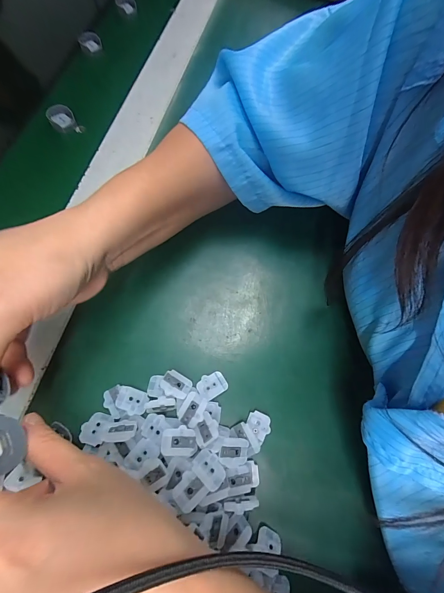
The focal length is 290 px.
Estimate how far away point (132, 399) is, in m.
0.201
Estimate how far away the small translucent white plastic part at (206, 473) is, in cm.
17.7
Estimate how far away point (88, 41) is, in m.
0.360
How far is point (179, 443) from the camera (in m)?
0.179
